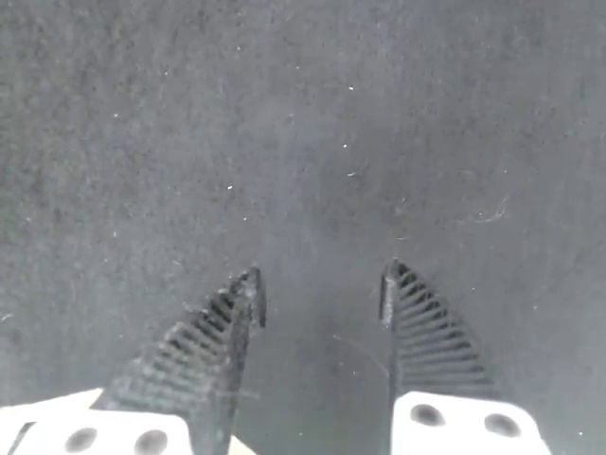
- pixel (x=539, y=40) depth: 6.8 in
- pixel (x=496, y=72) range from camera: 6.8 in
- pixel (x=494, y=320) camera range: 7.8 in
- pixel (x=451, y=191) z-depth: 7.1 in
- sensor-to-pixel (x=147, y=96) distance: 6.2 in
